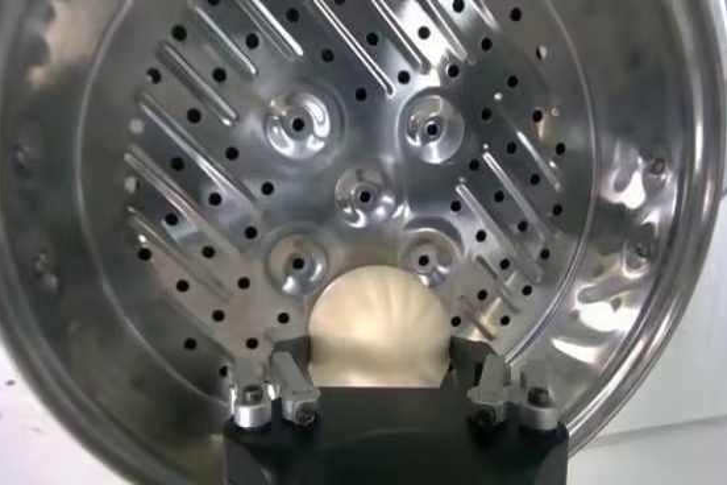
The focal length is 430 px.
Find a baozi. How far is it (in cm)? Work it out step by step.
Pixel: (373, 327)
Endpoints: (308, 326), (451, 326)
Span in the image = 451 − 308 = 143 px
True span ≈ 7.6 cm
Distance = focal length × true span ÷ span in the image = 430 × 7.6 ÷ 143 = 22.9 cm
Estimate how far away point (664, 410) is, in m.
0.51
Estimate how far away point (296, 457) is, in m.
0.13
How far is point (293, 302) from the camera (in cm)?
24.7
